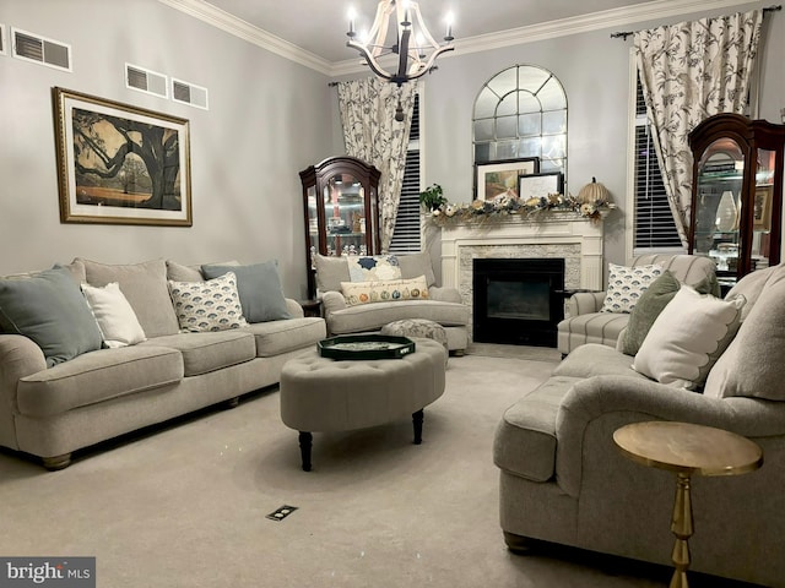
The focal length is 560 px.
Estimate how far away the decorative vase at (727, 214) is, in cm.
442.6
